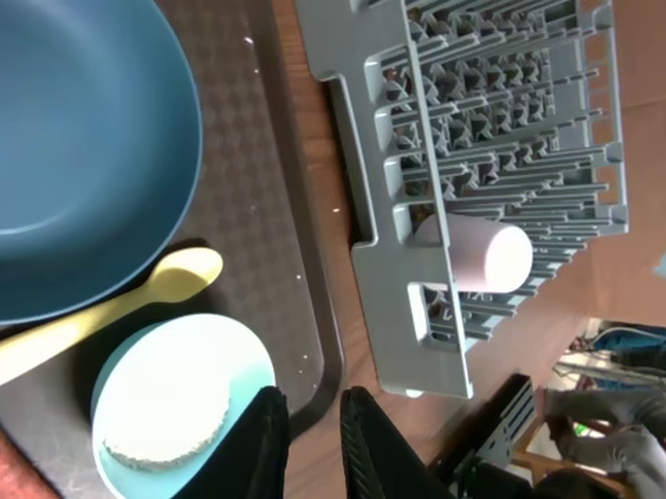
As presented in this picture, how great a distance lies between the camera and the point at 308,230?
38.0 cm

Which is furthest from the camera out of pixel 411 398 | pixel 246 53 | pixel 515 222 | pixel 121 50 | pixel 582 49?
pixel 582 49

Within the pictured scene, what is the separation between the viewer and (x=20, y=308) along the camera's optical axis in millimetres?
209

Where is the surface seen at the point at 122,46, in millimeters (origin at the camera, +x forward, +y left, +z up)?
(258, 124, 120)

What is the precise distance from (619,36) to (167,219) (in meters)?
0.809

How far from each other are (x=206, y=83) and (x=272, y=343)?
0.676 ft

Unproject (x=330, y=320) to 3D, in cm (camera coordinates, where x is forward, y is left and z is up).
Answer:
(39.7, 0.2, -6.3)

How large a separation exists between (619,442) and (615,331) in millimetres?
1691

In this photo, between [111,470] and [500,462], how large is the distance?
50.3 cm

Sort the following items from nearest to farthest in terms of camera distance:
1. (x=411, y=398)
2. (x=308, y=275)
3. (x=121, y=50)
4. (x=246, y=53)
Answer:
1. (x=121, y=50)
2. (x=246, y=53)
3. (x=308, y=275)
4. (x=411, y=398)

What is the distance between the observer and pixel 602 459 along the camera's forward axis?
1731 millimetres

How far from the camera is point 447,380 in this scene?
40.5cm

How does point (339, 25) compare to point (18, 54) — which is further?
point (339, 25)

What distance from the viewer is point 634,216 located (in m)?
0.819

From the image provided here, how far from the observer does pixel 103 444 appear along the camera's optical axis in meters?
0.257

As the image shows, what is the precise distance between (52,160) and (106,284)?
3.33 inches

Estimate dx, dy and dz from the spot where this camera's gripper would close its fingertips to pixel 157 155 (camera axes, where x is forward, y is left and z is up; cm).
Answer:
(17.9, 10.3, 9.2)

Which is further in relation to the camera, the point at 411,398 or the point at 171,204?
the point at 411,398

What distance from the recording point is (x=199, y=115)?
0.865 feet

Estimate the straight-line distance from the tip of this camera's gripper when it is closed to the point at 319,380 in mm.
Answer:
320

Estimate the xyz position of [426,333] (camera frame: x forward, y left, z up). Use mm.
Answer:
(415, -84, -76)

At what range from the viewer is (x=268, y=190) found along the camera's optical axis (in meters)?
0.361

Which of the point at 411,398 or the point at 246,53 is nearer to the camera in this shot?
the point at 246,53

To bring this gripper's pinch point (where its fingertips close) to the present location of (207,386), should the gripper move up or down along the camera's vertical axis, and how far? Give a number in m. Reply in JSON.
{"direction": "down", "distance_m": 0.063}

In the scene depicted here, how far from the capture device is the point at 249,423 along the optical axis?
0.079 meters

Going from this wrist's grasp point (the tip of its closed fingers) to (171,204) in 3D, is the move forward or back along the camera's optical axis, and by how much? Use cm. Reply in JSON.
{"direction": "forward", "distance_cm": 16.8}

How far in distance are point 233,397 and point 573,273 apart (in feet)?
2.361
